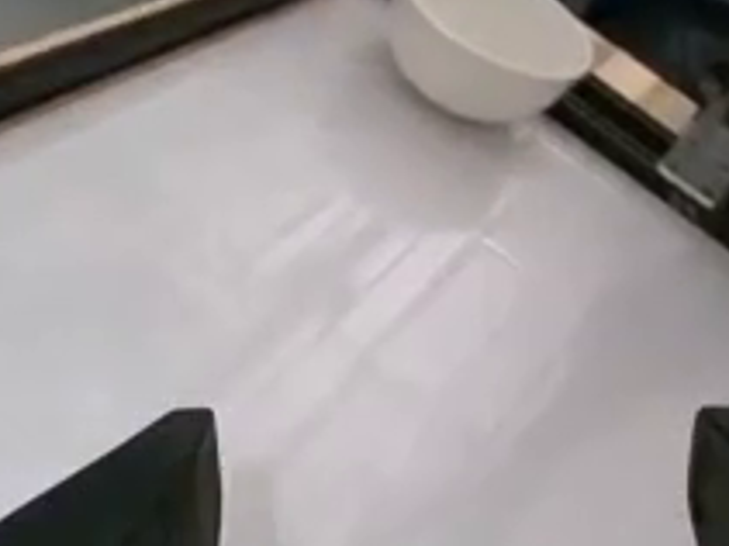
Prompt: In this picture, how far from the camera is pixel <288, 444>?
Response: Pixel <288, 444> sits about 53.1 cm away.

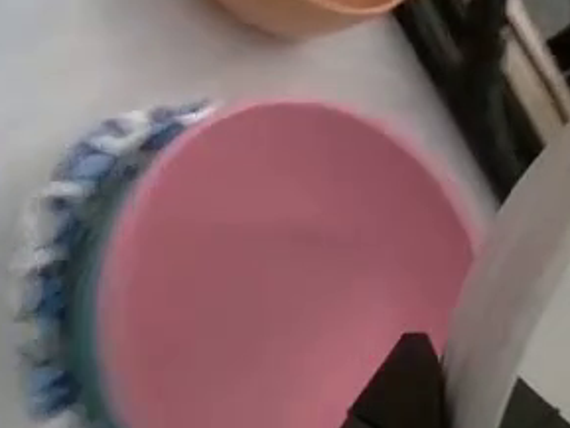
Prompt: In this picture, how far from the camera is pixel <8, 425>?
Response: Pixel <8, 425> sits about 27.1 cm away.

